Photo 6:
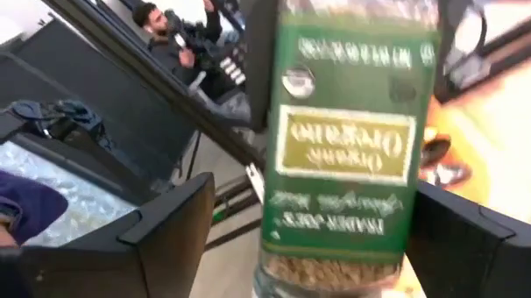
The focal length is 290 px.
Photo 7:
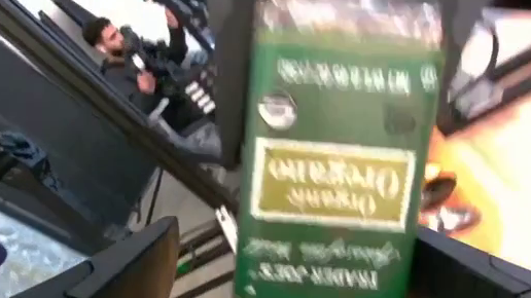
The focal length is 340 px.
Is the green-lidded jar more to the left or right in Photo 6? right
